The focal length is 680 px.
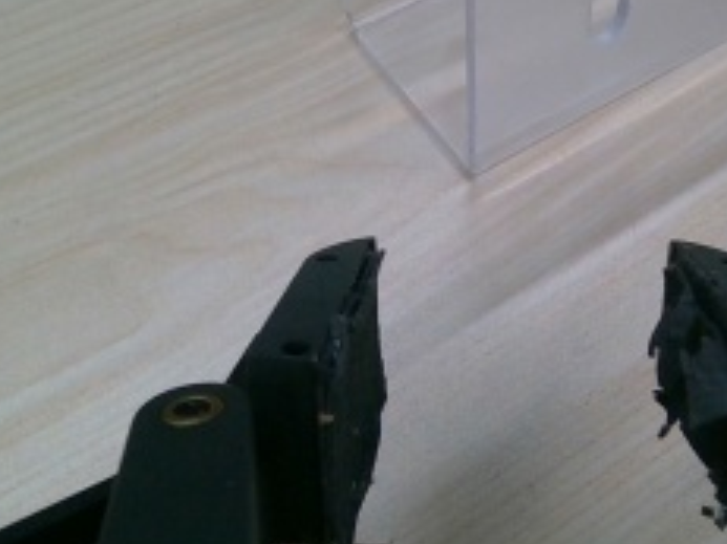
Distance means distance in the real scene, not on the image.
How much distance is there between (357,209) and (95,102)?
0.08 meters

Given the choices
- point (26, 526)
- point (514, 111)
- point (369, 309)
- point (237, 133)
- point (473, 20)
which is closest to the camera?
point (26, 526)

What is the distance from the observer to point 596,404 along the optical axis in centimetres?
13.7

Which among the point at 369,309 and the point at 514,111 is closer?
the point at 369,309

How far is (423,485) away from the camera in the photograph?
0.14 m

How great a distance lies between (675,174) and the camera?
0.532 feet

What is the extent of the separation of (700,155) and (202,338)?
5.10 inches

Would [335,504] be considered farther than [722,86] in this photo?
No

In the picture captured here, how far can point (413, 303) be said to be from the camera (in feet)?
0.51

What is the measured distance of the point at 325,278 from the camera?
94 mm

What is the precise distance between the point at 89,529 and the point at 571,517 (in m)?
0.09

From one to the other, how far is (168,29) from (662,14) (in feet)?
0.47

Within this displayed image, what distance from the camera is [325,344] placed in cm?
7.8

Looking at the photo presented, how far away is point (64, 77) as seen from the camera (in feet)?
0.68

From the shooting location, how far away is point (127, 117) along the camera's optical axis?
19.6 cm

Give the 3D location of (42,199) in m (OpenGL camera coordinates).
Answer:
(-0.080, 0.019, -0.185)

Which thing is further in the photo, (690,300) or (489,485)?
(489,485)

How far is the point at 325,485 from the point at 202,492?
19 millimetres

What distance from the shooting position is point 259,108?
0.629ft

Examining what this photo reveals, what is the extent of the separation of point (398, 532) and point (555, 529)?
0.03 meters

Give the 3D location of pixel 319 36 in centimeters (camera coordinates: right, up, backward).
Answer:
(-1.2, 7.0, -20.3)

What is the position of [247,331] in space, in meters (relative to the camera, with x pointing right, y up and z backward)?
(-0.025, -0.013, -0.158)

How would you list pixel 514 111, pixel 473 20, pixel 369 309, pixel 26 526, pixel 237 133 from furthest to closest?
pixel 237 133, pixel 514 111, pixel 473 20, pixel 369 309, pixel 26 526
